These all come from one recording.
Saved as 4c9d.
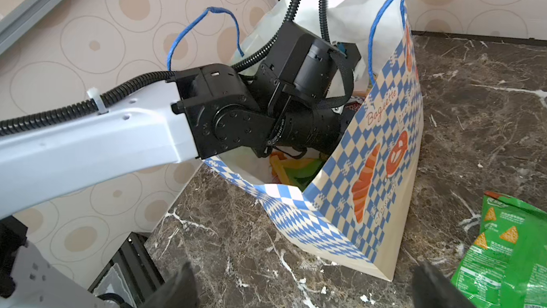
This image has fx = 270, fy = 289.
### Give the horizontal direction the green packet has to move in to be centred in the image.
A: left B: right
A: left

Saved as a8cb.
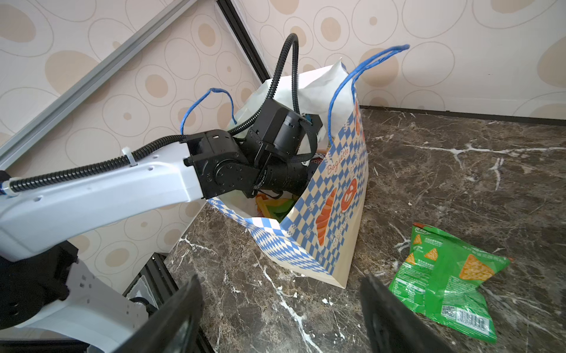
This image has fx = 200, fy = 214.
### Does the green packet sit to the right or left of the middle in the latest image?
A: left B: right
B: right

